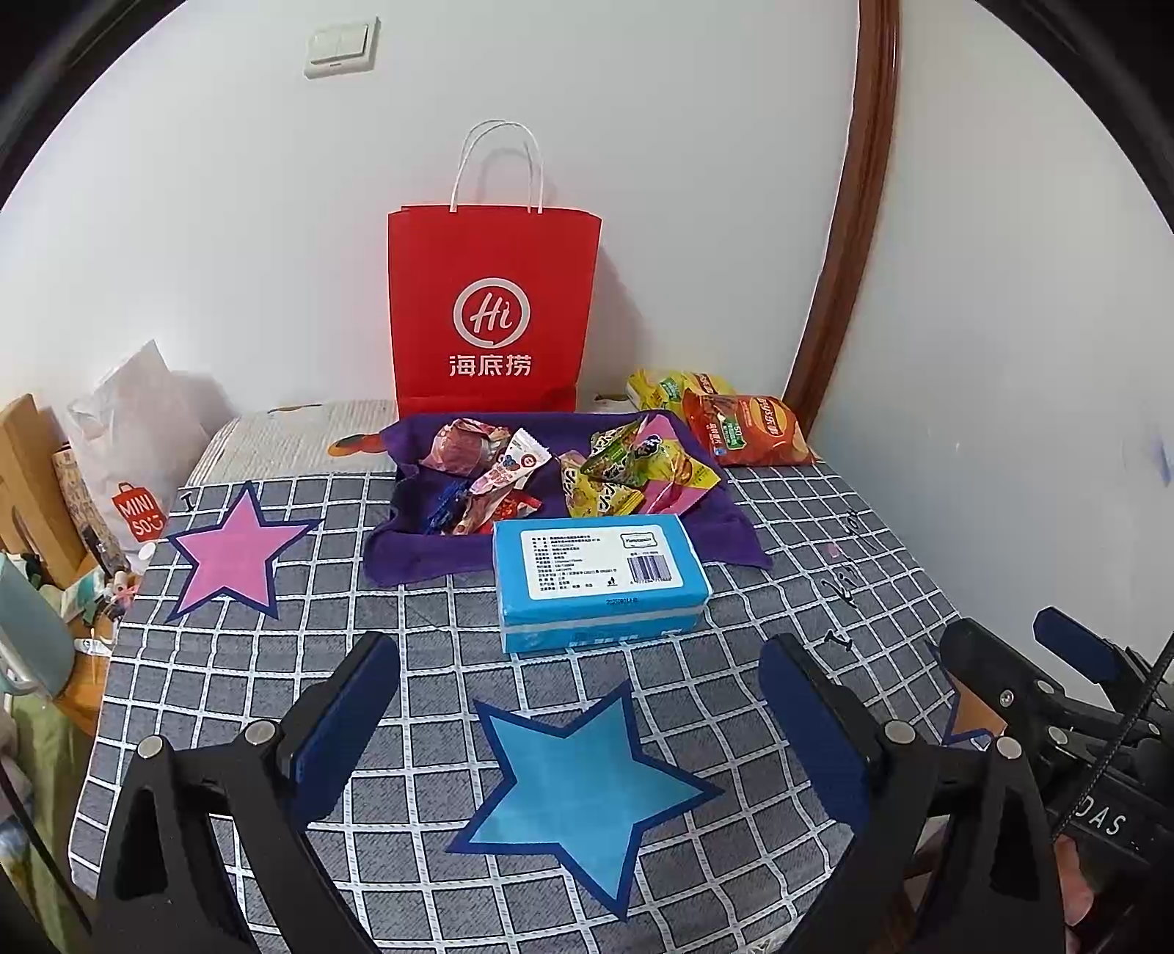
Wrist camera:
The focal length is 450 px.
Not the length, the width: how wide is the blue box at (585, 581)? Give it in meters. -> 0.099
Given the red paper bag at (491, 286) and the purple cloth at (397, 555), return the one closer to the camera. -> purple cloth
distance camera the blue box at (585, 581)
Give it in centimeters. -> 31.7
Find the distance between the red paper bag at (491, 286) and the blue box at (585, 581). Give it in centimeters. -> 32.7
